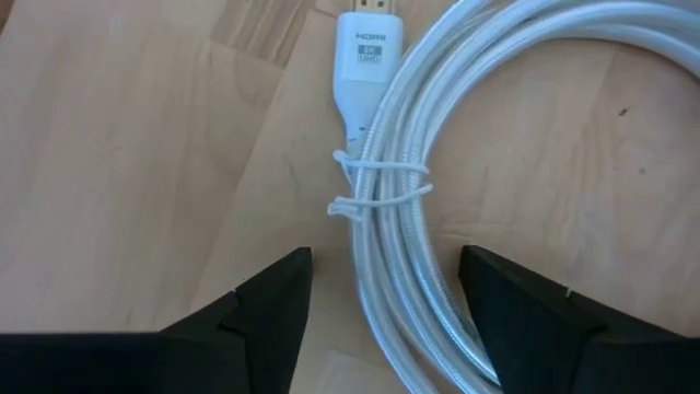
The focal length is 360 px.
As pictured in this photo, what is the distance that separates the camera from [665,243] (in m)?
0.106

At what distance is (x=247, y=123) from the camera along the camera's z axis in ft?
0.373

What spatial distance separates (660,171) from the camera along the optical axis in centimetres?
10.6

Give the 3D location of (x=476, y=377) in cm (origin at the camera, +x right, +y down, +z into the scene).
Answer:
(3.5, 5.1, 9.9)

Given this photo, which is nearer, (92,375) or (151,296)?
(92,375)

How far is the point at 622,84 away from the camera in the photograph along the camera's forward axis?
0.352 ft

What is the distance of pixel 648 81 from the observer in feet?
0.350

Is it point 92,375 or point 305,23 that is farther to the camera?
point 305,23

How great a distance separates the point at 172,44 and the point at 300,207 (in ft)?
0.225

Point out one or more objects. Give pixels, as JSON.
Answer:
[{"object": "thin tie", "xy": [377, 203]}, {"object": "white HDMI cable coil", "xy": [412, 181]}]

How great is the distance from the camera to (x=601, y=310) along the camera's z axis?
6.5 cm

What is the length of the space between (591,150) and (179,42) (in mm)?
136

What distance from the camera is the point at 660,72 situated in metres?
0.107

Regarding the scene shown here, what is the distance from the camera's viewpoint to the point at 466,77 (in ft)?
0.326

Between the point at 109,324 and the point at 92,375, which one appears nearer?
the point at 92,375

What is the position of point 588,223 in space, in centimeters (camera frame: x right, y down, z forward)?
(7.3, 0.8, 10.7)

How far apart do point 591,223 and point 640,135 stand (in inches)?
1.22

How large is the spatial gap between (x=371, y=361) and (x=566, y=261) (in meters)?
0.068
